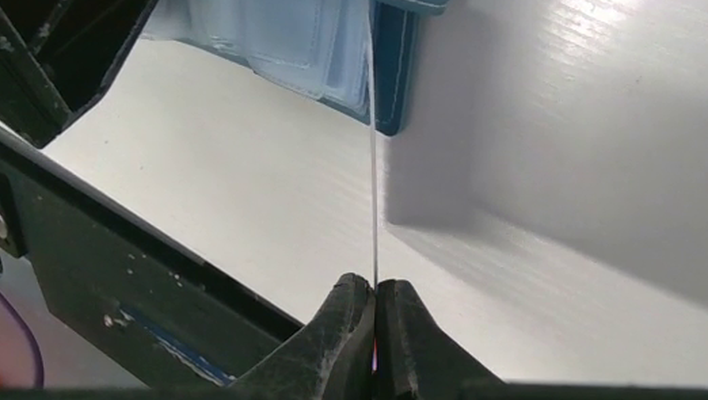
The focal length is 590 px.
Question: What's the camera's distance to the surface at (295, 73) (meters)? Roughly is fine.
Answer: 0.17 m

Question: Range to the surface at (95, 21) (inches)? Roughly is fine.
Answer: 6 in

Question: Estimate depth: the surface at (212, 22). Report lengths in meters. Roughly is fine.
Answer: 0.19 m

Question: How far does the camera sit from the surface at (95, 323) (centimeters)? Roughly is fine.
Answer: 40 cm

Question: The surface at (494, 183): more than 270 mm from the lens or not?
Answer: no

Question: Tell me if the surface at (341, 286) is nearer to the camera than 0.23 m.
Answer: yes

